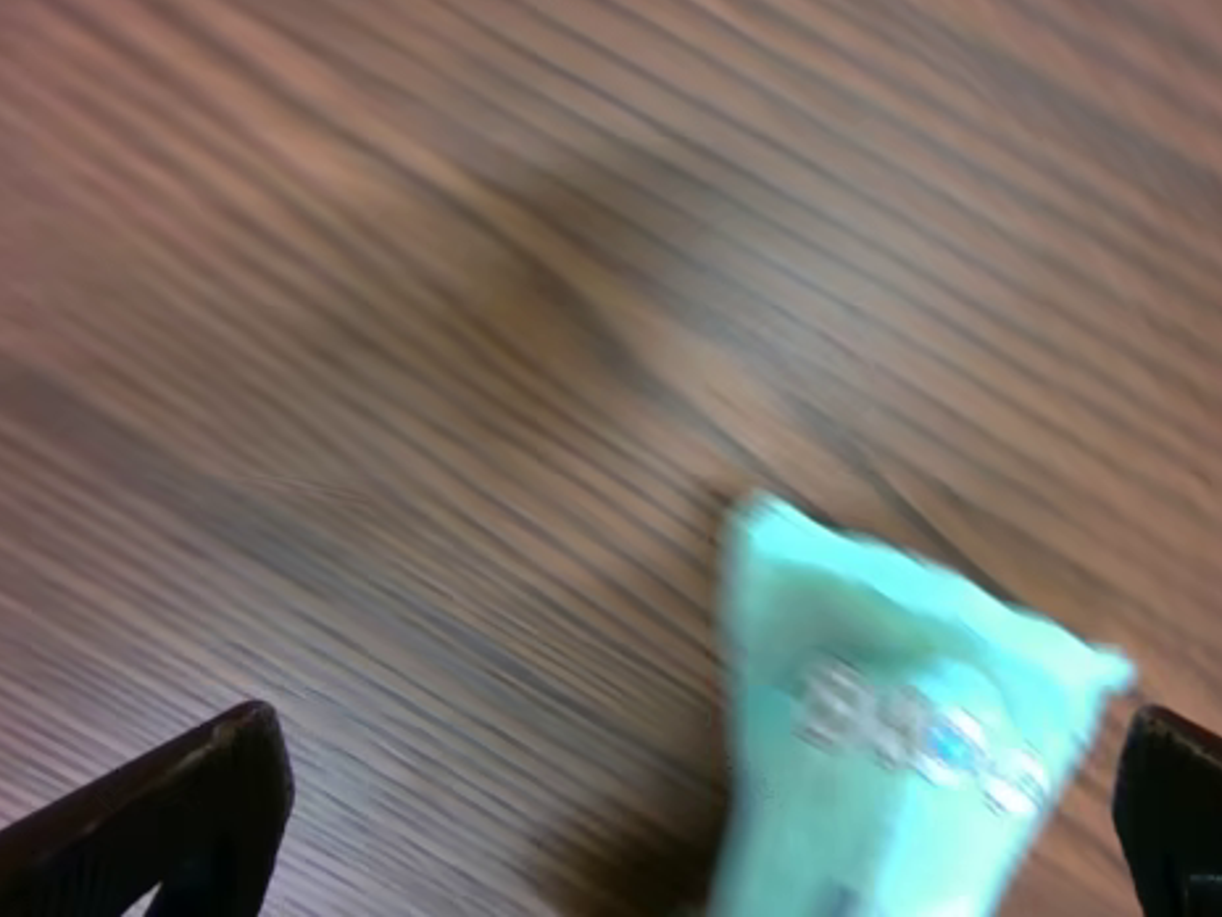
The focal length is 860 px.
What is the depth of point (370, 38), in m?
0.152
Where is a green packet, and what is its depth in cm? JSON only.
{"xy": [920, 696], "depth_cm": 16.7}
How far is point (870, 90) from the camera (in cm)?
16.5
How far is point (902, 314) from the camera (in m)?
0.170
